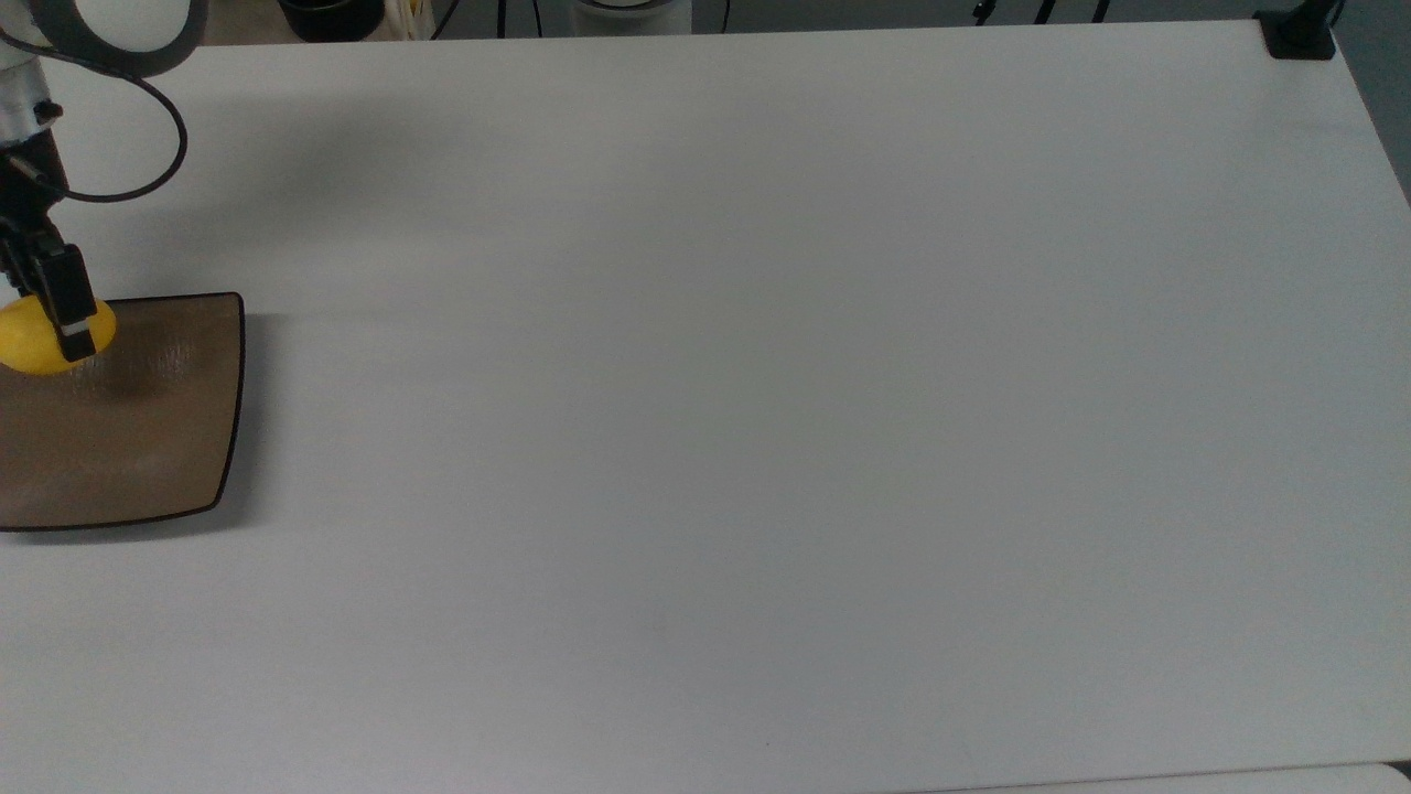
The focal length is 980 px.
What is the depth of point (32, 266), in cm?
72.8
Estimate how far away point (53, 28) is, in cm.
60.4
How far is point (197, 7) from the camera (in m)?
0.641
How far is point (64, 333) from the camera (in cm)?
75.3
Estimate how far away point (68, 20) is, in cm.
59.6
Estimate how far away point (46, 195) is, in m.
0.711
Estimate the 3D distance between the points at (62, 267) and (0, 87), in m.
0.125
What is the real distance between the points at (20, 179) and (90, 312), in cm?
10.5
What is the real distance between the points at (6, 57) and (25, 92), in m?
0.025
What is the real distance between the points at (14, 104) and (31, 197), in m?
0.068
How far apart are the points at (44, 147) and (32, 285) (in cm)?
10.3
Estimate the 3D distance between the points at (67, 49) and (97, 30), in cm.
3.0
